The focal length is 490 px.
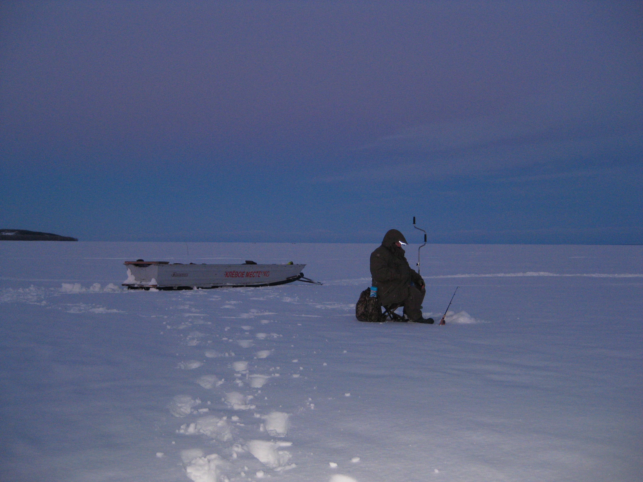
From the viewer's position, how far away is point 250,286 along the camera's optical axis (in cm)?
1445

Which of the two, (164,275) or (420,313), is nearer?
(420,313)

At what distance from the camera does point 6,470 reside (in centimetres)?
264

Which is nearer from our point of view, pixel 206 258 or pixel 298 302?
pixel 298 302

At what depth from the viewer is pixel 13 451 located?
9.40 feet

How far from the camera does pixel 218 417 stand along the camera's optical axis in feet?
11.0

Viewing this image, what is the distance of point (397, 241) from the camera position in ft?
25.0

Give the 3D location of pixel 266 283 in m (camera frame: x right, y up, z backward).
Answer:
(-1.63, -1.27, -14.68)

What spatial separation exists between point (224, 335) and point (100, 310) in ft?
12.7

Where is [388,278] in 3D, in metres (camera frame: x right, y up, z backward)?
(1.01, -0.57, -7.44)

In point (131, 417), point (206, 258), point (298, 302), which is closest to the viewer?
point (131, 417)

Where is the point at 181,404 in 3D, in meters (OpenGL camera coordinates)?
(-1.03, -1.21, -3.64)

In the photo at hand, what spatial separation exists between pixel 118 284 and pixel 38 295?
11.4 ft

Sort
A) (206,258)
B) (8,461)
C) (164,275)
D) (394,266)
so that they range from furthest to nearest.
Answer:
(206,258)
(164,275)
(394,266)
(8,461)

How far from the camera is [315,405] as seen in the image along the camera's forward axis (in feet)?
11.9

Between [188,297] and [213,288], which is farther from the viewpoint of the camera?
[213,288]

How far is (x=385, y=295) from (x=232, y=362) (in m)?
3.31

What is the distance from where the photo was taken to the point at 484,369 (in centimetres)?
479

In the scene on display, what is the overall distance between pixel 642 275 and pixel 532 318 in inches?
609

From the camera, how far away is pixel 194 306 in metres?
9.72

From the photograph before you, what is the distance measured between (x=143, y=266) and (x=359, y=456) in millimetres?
11289

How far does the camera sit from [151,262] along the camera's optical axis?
12.8m

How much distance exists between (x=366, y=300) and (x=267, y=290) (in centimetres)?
636
